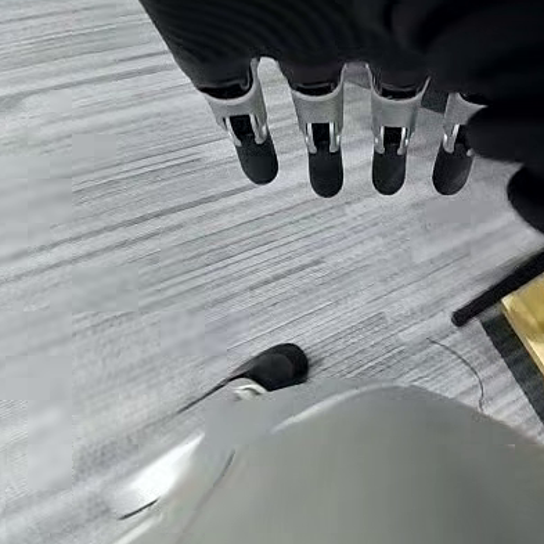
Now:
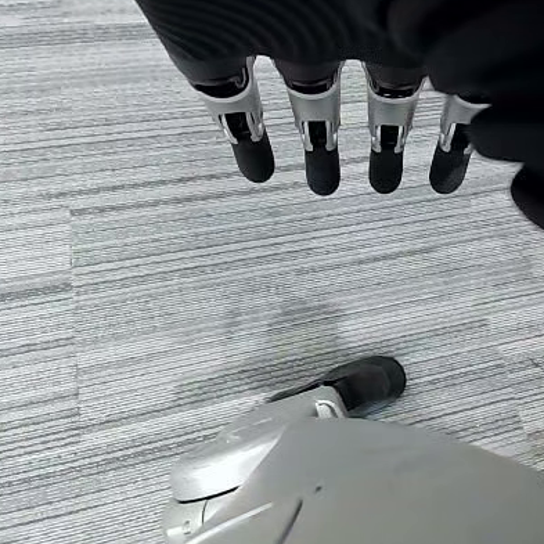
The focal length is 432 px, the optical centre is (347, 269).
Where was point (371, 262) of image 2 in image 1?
[264, 284]
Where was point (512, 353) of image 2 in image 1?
[412, 337]
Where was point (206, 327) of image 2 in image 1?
[105, 389]
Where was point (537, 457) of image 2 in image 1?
hidden
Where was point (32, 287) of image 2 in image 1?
out of view
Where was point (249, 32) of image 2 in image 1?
on the gripper
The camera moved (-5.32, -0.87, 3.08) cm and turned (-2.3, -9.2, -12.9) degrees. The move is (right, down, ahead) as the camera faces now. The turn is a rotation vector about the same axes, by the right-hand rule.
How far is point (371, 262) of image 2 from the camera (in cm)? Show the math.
Match in image 1: (264, 284)
Lens distortion: small
Without the rotation = (264, 284) rotated by (2.3, 9.2, 12.9) degrees = (334, 256)
Disparity in x = 334 - 371 = -37 px
Pixels from centre = 334 - 347 = -13 px
Depth = (focal length * move right - pixels from centre * move ahead) / disparity = (432 * (-5.32) - (-13) * 3.08) / (-37) = (-2298.24 - (-40.04)) / (-37) = -2258.2 / (-37) = 61.0 cm
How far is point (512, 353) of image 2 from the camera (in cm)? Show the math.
Match in image 1: (412, 337)
Lens distortion: small
Without the rotation = (412, 337) rotated by (2.3, 9.2, 12.9) degrees = (468, 343)
Disparity in x = 468 - 512 = -44 px
Pixels from centre = 468 - 347 = 121 px
Depth = (focal length * move right - pixels from centre * move ahead) / disparity = (432 * (-5.32) - 121 * 3.08) / (-44) = (-2298.24 - 372.68) / (-44) = -2670.92 / (-44) = 60.7 cm
